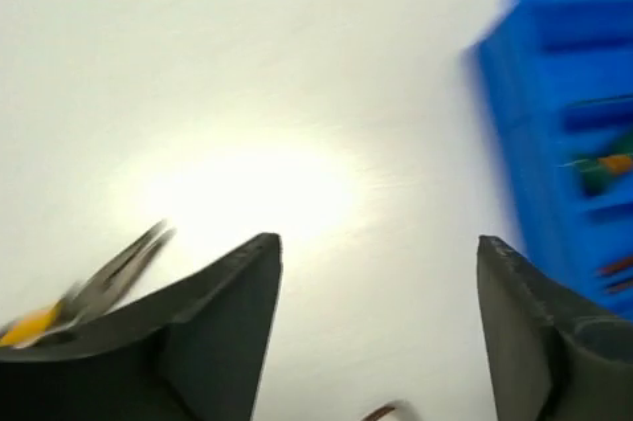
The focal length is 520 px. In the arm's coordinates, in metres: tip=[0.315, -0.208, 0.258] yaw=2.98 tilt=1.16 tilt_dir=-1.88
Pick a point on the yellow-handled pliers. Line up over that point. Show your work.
Yellow-handled pliers: pixel (85, 302)
Going straight down, the gripper lands at: (282, 292)
Gap right in the picture ~ -0.126 m
Gap up in the picture ~ -0.009 m
Picture right, in the arm's axes = (cos(yaw), sin(yaw)) = (cos(2.98), sin(2.98)) = (-0.987, 0.161)
Picture up, in the arm's axes = (-sin(yaw), cos(yaw)) = (-0.161, -0.987)
Move = gap right * picture right + gap up * picture up = -0.126 * (-0.987, 0.161) + (-0.009) * (-0.161, -0.987) = (0.126, -0.011) m
Target = tip + move = (0.315, -0.208) + (0.126, -0.011) = (0.441, -0.219) m
Length of the move = sqrt(0.126**2 + (-0.011)**2) = 0.126 m
Already lined up (within 0.02 m)? 0.126 >= 0.02, so no
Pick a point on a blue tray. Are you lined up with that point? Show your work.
Blue tray: pixel (568, 49)
Going straight down, the gripper lands at: (282, 292)
Gap right in the picture ~ 0.251 m
Gap up in the picture ~ 0.230 m
Picture right, in the arm's axes = (cos(yaw), sin(yaw)) = (cos(2.98), sin(2.98)) = (-0.987, 0.161)
Picture up, in the arm's axes = (-sin(yaw), cos(yaw)) = (-0.161, -0.987)
Move = gap right * picture right + gap up * picture up = 0.251 * (-0.987, 0.161) + 0.230 * (-0.161, -0.987) = (-0.285, -0.187) m
Target = tip + move = (0.315, -0.208) + (-0.285, -0.187) = (0.030, -0.395) m
Length of the move = sqrt((-0.285)**2 + (-0.187)**2) = 0.341 m
Lined up (within 0.02 m)? 0.341 >= 0.02, so no
